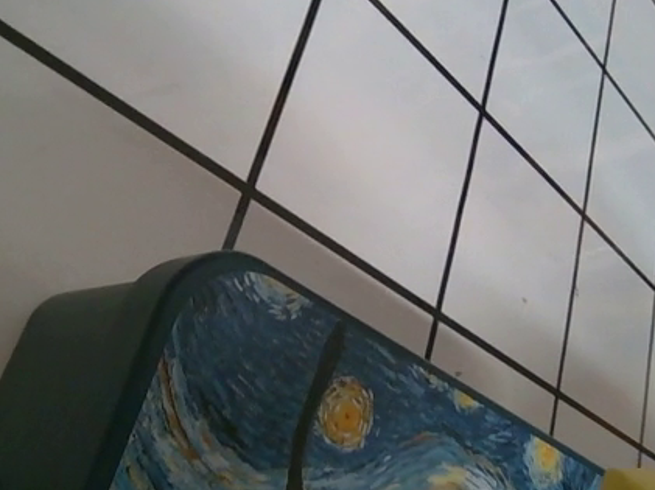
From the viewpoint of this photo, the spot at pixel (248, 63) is 19.8 cm away.
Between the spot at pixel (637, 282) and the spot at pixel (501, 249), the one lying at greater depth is the spot at pixel (637, 282).
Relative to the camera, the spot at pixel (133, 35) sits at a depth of 17.1 cm.
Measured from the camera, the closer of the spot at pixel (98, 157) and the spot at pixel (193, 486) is the spot at pixel (193, 486).
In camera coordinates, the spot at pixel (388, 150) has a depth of 24.0 cm.
